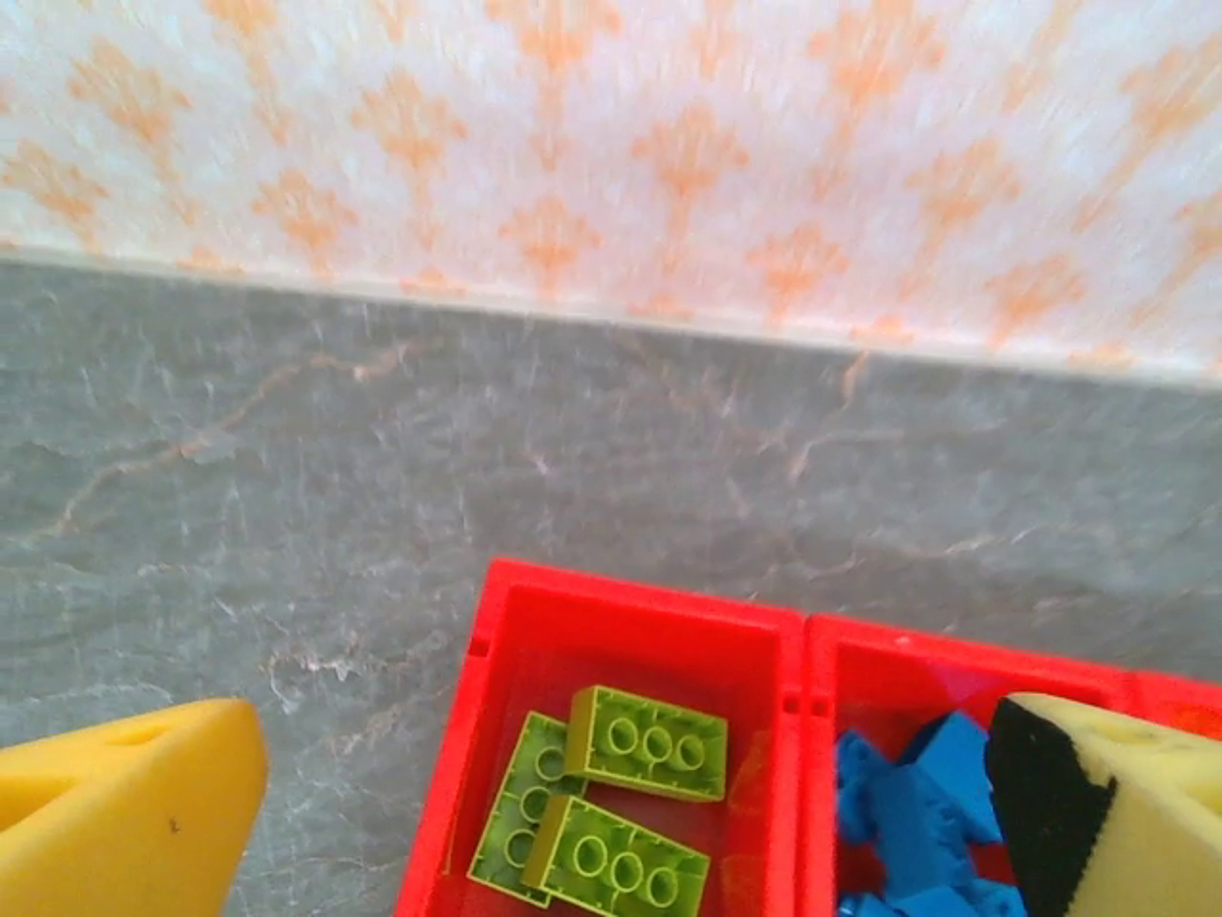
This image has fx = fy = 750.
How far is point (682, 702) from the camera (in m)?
0.329
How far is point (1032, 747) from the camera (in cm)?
8.3
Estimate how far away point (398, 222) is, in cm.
42.8
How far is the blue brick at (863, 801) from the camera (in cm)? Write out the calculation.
Actual size ~ 3.9 cm
Endpoints: (863, 738), (863, 841)
Apparent size = 841 - 738 = 103 px
Distance = focal length * actual size / apparent size = 750 * 3.9 / 103 = 28.4 cm
